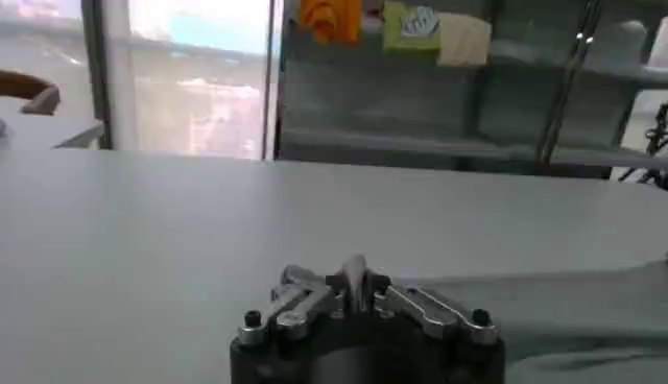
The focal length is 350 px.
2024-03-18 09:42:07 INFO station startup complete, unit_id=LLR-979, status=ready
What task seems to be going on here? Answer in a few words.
Handling cloth on a table
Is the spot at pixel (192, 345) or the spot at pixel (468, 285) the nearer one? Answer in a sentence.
The spot at pixel (192, 345) is nearer.
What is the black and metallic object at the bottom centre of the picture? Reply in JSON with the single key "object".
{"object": "robot gripper"}
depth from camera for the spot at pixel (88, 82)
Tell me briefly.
Around 1456 millimetres.
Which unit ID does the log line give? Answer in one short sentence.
The unit ID is LLR-979.
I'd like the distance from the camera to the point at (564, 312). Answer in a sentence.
I'd say 280 millimetres.
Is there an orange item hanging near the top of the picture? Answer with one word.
Yes
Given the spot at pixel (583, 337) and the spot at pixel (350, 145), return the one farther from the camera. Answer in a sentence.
The spot at pixel (350, 145) is the more distant one.
